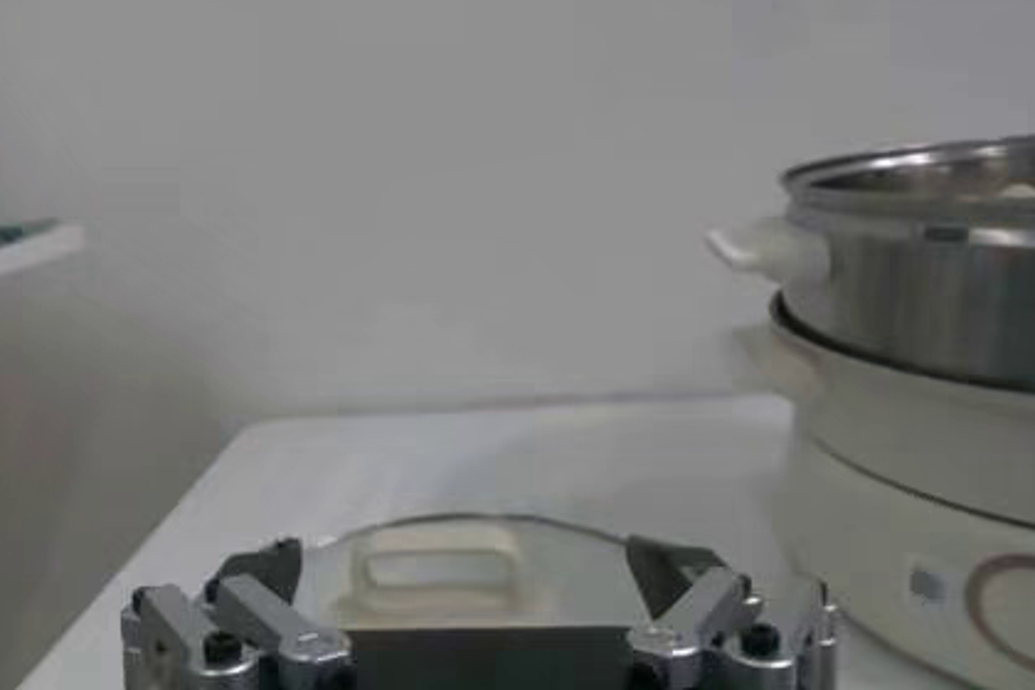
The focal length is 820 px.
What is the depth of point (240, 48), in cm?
71.1
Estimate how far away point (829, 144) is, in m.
0.668
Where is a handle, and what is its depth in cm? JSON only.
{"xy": [770, 250], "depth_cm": 39.0}
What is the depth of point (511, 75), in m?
0.687
